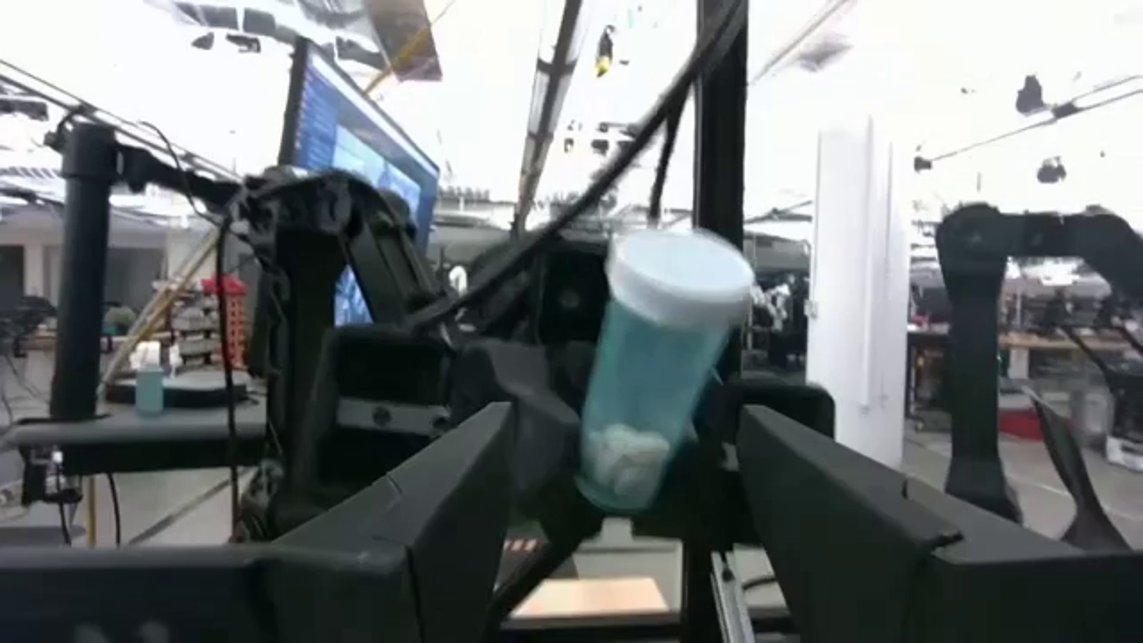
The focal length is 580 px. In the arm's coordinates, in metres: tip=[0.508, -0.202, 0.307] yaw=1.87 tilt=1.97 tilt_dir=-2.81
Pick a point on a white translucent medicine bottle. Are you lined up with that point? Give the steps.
White translucent medicine bottle: pixel (681, 275)
Going straight down, the gripper lands at: (630, 427)
Offset right in the image ≈ 0.006 m
Offset up in the image ≈ -0.009 m (measured in the arm's xy plane; from this camera angle, the point appears above the landing spot)
Image right, in the arm's axes = (cos(yaw), sin(yaw)) = (cos(1.87), sin(1.87)) = (-0.295, 0.956)
Image up, in the arm's axes = (-sin(yaw), cos(yaw)) = (-0.956, -0.295)
Move = offset right × image right + offset up × image up = 0.006 × (-0.295, 0.956) + (-0.009) × (-0.956, -0.295) = (0.007, 0.008) m
Goal = tip + move = (0.508, -0.202) + (0.007, 0.008) = (0.515, -0.194) m
Length of the move = √(0.007² + 0.008²) = 0.011 m
Lined up (within 0.02 m)? 0.011 < 0.02, so yes
